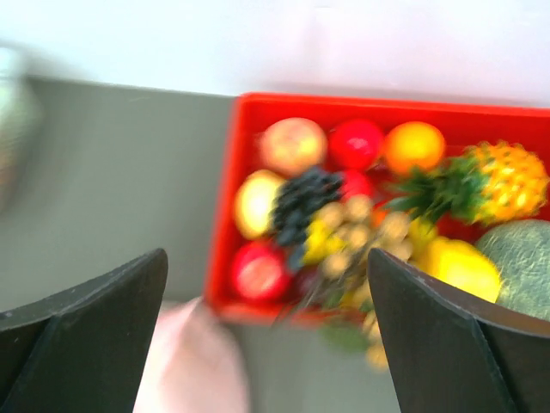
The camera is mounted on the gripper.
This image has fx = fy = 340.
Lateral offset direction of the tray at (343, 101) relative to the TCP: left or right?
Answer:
Should be right.
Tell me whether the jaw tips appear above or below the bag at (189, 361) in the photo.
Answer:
In the photo, the jaw tips are above the bag at (189, 361).
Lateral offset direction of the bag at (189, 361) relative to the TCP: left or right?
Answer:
Should be left.
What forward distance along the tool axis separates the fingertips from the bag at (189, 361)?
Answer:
Close to 0.016 m.
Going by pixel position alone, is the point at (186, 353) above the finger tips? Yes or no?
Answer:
No.
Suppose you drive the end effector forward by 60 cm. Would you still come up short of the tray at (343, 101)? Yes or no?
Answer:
no
